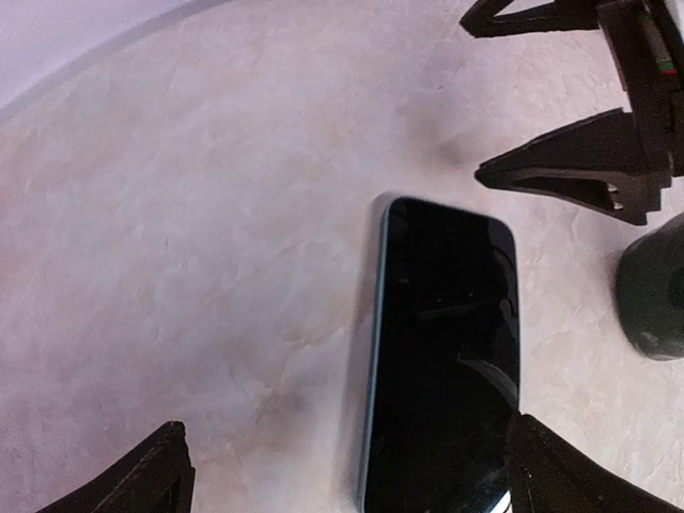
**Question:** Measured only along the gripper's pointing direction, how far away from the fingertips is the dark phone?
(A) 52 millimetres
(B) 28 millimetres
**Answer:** (A) 52 millimetres

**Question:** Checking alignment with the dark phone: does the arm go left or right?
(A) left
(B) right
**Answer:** (B) right

